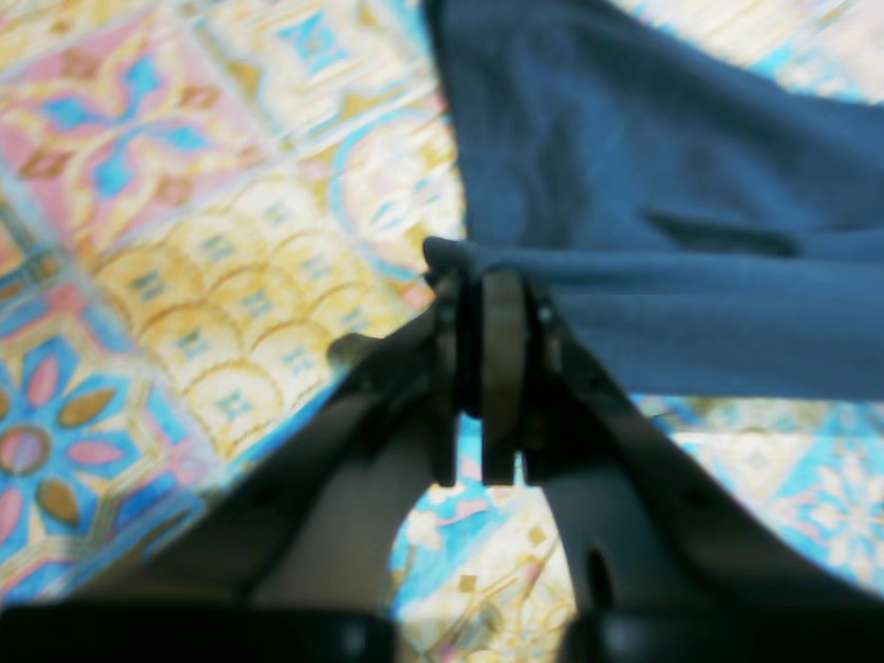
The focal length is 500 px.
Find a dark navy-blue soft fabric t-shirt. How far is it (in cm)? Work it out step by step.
Pixel: (787, 245)
Edges: (741, 395), (753, 74)
Apparent span = √((753 − 741)² + (395 − 74)²) = 321 px
Physical span ≈ 18.0 cm
Distance = focal length × physical span / apparent span = 500 × 18.0 / 321 = 28.0 cm
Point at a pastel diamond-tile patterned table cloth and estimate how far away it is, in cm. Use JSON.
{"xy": [177, 187], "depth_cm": 20.1}
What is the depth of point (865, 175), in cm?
30.0
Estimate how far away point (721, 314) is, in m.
0.239
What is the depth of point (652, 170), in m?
0.259
